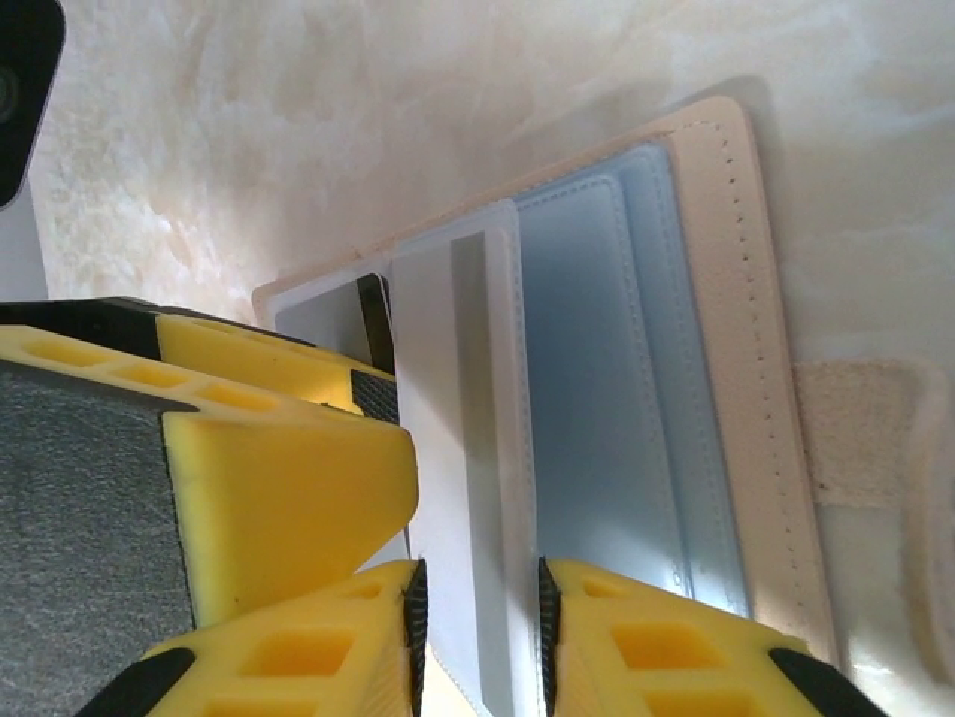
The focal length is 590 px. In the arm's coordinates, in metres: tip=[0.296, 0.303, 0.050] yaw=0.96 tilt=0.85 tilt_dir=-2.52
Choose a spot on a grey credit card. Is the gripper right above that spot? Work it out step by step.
Grey credit card: at (475, 448)
Where the gripper would land: (514, 569)
Error right in the image: about -0.011 m
Error up in the image: about 0.018 m
Image right, in the arm's axes = (cos(yaw), sin(yaw)) = (cos(0.96), sin(0.96)) = (0.574, 0.819)
Image up, in the arm's axes = (-sin(yaw), cos(yaw)) = (-0.819, 0.574)
Move = error right * image right + error up * image up = -0.011 * (0.574, 0.819) + 0.018 * (-0.819, 0.574) = (-0.021, 0.001) m
New position = tip + move = (0.296, 0.303) + (-0.021, 0.001) = (0.275, 0.304) m
Length of the move = sqrt((-0.021)^2 + 0.001^2) = 0.021 m
Lined up (within 0.02 m)? 0.021 >= 0.02, so no
